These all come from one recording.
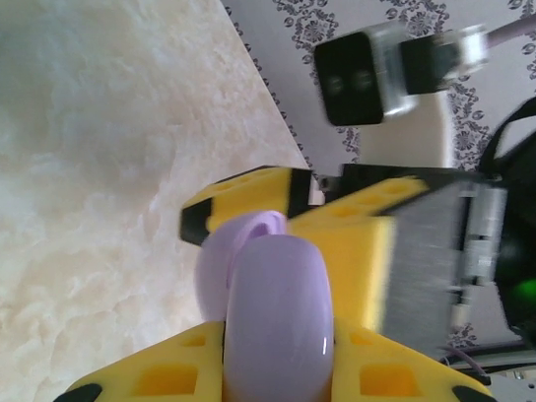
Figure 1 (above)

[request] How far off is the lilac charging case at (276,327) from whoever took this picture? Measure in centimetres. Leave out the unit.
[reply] 6.5
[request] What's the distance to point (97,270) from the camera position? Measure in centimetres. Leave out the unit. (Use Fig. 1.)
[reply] 24.3
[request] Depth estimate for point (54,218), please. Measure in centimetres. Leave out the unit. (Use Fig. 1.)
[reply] 23.0
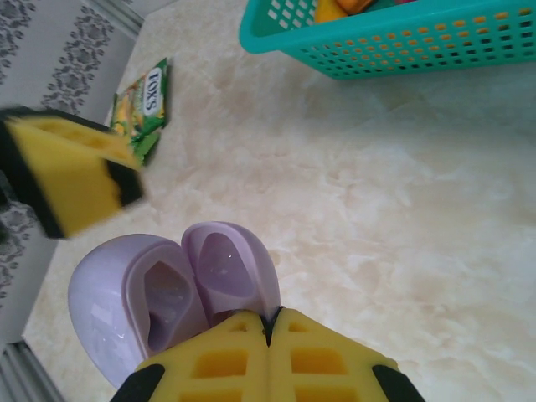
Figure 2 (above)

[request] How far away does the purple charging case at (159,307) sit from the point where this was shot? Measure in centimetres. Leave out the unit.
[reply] 7.7
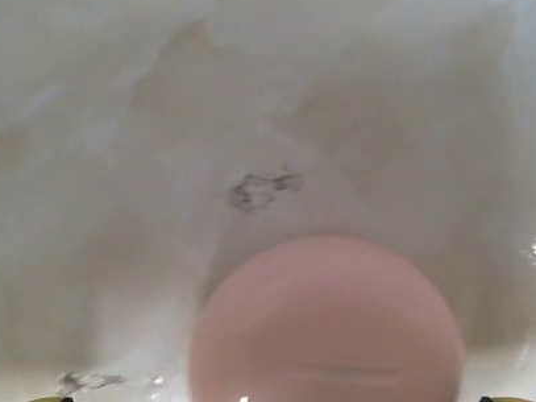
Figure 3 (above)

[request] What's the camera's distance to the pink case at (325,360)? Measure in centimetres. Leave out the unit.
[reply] 9.3
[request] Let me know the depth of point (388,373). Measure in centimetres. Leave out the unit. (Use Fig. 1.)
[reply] 6.8
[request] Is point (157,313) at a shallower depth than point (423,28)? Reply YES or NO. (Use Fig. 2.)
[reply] YES
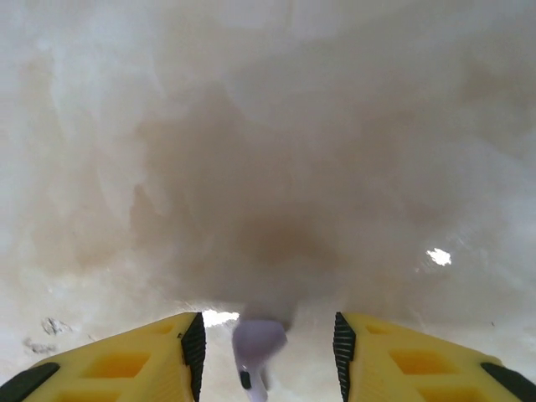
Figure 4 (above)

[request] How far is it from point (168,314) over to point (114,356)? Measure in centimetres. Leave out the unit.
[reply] 3.7
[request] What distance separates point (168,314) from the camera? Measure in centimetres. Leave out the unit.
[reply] 10.7
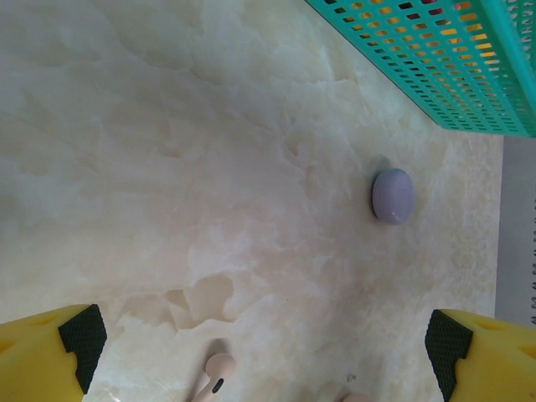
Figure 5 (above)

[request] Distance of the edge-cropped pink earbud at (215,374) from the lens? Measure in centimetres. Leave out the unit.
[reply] 16.5
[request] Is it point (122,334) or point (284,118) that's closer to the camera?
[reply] point (122,334)
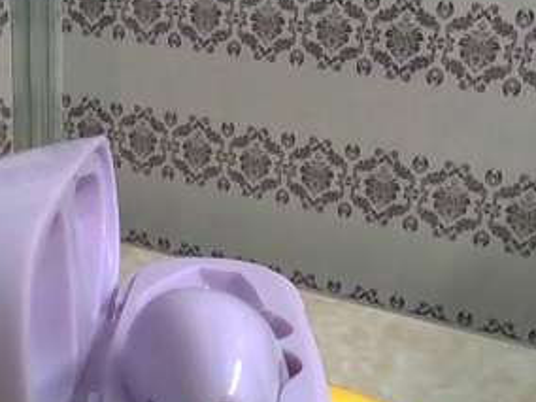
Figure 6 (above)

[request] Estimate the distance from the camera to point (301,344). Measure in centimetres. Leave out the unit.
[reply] 7.4
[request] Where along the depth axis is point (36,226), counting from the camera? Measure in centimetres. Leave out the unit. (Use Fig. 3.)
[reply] 9.8
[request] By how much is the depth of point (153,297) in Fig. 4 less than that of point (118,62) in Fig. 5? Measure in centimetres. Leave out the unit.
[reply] 3.6
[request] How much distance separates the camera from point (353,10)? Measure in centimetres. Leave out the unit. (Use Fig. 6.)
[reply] 62.4
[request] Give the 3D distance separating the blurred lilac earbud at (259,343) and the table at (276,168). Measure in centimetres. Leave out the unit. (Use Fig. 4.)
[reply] 5.3
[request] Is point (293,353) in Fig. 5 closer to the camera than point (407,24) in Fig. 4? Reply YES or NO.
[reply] NO
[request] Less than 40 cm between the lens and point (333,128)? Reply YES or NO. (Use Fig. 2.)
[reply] YES
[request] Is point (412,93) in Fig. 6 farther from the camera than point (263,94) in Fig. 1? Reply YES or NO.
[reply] YES
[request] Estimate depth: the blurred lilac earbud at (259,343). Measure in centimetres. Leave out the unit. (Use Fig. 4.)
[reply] 9.9
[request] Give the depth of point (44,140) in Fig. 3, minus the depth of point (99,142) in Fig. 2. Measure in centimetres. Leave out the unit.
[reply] -4.3
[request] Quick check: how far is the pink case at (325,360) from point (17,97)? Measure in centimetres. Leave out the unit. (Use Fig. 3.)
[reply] 7.2
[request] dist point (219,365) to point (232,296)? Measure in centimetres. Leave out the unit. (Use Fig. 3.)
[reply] 1.3
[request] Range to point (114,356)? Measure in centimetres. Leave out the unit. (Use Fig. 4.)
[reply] 6.9
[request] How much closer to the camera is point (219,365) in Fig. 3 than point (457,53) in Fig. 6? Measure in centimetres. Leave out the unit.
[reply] 51.2
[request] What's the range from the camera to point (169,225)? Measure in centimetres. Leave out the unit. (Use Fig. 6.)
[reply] 75.5
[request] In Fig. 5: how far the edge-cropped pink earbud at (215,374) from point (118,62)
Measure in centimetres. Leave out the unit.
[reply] 15.4
